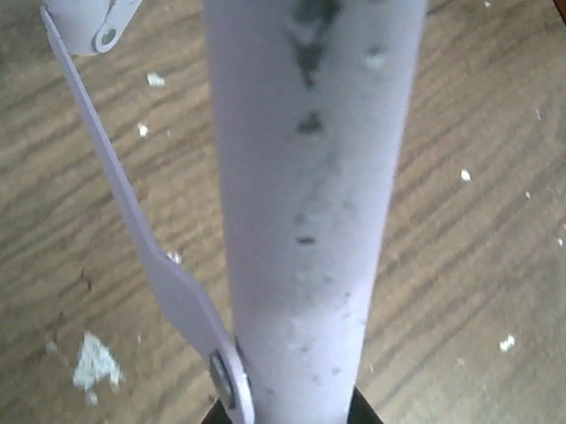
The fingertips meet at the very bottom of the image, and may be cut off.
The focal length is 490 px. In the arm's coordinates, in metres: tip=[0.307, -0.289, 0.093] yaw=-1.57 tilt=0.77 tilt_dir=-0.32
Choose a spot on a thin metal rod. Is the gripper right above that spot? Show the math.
Thin metal rod: pixel (315, 16)
Where the gripper would land: (291, 411)
Gap right in the image ≈ -0.020 m (as if seen from straight overhead; perspective puts the point's pixel right of the landing spot)
Gap up in the image ≈ 0.028 m
Image right, in the arm's axes = (cos(yaw), sin(yaw)) = (cos(-1.57), sin(-1.57)) = (0.001, -1.000)
Image up, in the arm's axes = (-sin(yaw), cos(yaw)) = (1.000, 0.001)
Move = gap right · image right + gap up · image up = -0.020 · (0.001, -1.000) + 0.028 · (1.000, 0.001) = (0.028, 0.020) m
Goal = tip + move = (0.307, -0.289) + (0.028, 0.020) = (0.335, -0.269) m
Distance to move = √(0.028² + 0.020²) = 0.034 m
Lined up (within 0.02 m)? 0.034 ≥ 0.02, so no
